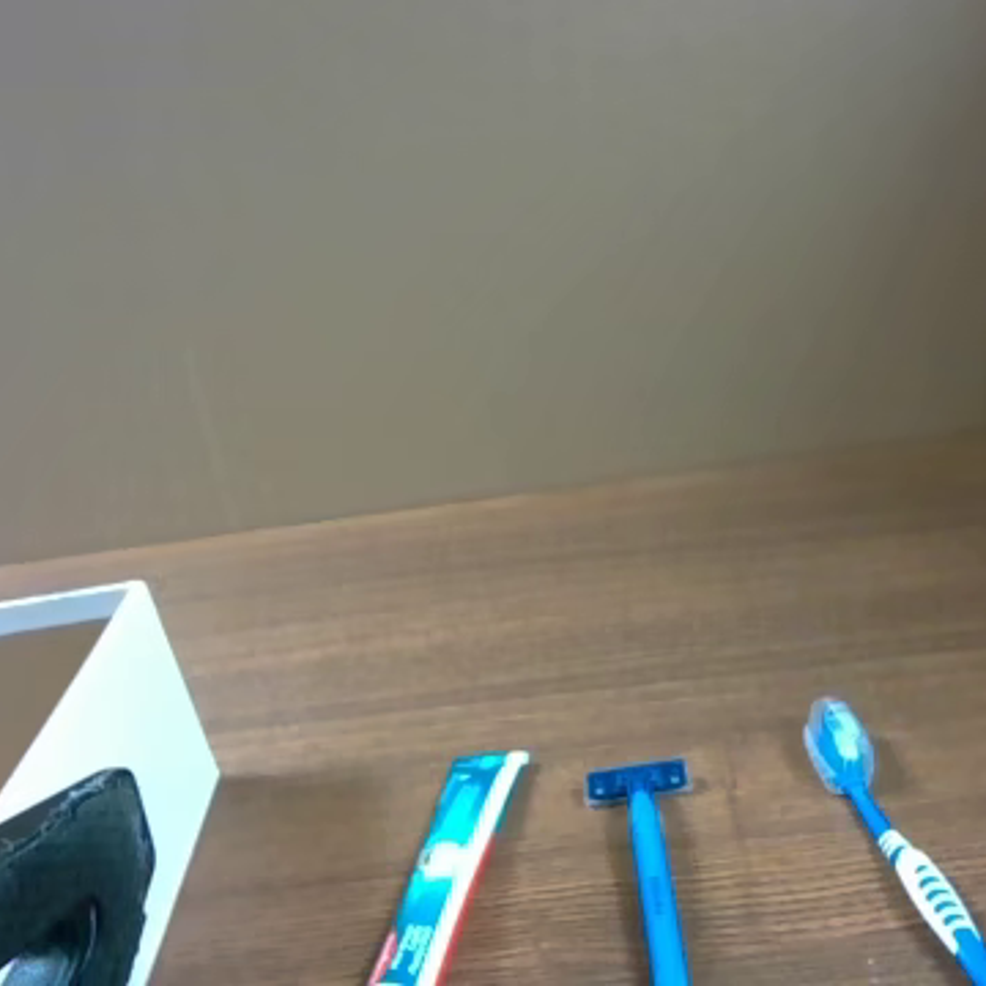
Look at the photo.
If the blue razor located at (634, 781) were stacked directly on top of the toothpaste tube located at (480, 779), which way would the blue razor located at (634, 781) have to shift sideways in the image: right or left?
Left
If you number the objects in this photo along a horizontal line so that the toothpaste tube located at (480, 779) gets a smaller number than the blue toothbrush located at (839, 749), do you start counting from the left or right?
Left
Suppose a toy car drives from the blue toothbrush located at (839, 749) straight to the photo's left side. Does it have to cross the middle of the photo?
Yes
